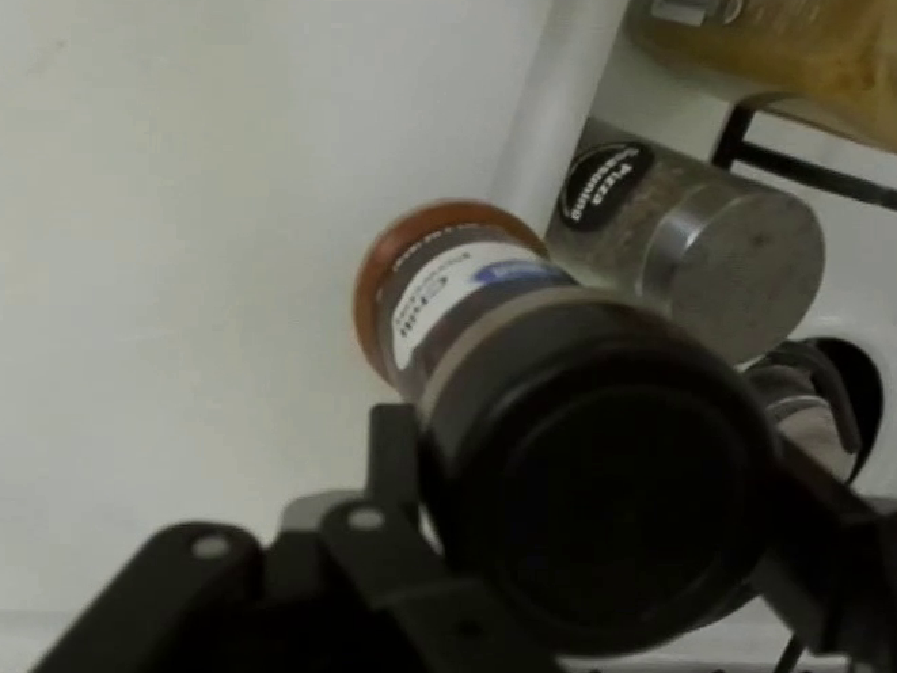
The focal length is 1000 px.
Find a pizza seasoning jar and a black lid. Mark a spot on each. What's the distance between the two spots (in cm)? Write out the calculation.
Pizza seasoning jar: at (673, 231), depth ≈ 23.4 cm
Black lid: at (611, 548), depth ≈ 13.7 cm
Offset in the image plane ≈ 6.8 cm
Depth offset = 23.4 − 13.7 = 9.7 cm
Straight-line distance = √(offset in the image plane² + depth offset²) = √(6.8² + 9.7²) = 11.8 cm
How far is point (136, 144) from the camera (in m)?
0.224
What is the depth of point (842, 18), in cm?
22.6
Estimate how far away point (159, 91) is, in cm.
22.0
